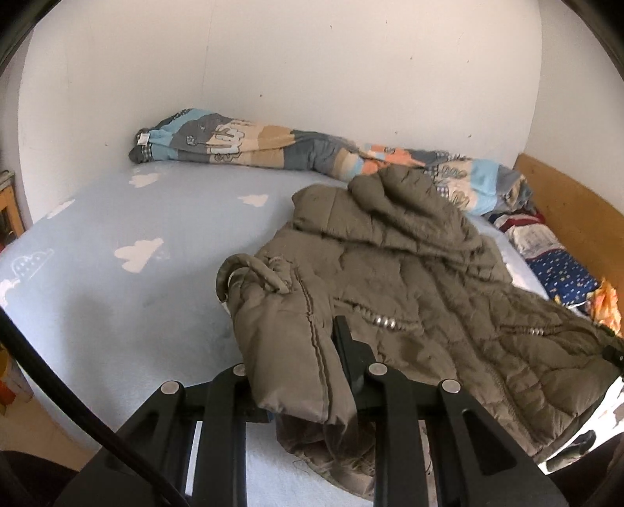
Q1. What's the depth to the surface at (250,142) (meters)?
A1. 0.752 meters.

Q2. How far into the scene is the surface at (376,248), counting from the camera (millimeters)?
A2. 359 millimeters.

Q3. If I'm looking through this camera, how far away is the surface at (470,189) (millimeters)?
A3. 763 millimeters.

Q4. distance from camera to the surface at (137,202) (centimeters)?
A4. 46.0 centimeters.

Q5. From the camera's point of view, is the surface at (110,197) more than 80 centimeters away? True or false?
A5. False.

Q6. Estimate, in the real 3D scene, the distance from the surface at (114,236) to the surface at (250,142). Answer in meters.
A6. 0.561 meters.

